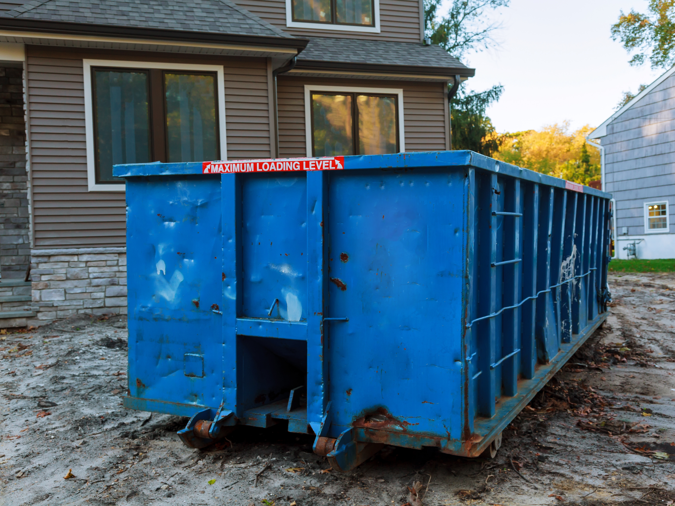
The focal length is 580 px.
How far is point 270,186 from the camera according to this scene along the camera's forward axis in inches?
148

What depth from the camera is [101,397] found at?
542cm

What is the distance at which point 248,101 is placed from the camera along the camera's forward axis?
10.0 meters

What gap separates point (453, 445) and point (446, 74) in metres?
9.96

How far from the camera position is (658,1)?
107ft

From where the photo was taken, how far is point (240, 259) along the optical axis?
384 centimetres

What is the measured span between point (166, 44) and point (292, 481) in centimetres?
759

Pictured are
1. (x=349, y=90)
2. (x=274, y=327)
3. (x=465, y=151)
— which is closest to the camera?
(x=465, y=151)

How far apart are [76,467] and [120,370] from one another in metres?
2.51

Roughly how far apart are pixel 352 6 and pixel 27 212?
7868 mm

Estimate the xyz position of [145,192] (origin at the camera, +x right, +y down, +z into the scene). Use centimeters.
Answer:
(-138, -44, 418)

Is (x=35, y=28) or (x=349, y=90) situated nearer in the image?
(x=35, y=28)

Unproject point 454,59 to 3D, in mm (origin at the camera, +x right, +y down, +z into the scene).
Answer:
(2484, -4117, 12308)

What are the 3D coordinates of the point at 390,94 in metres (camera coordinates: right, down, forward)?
(1.11, -3.31, 12.04)

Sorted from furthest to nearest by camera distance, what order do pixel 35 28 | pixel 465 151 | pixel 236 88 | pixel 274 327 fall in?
pixel 236 88, pixel 35 28, pixel 274 327, pixel 465 151

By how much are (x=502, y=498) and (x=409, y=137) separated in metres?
9.79

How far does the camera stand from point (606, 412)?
5008 mm

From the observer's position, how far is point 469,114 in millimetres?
21429

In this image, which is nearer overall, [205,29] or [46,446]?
[46,446]

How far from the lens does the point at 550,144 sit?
2478 inches

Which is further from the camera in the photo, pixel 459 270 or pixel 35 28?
pixel 35 28

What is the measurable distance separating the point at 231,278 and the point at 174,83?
6863 mm

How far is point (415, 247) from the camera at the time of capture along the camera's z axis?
10.9 feet
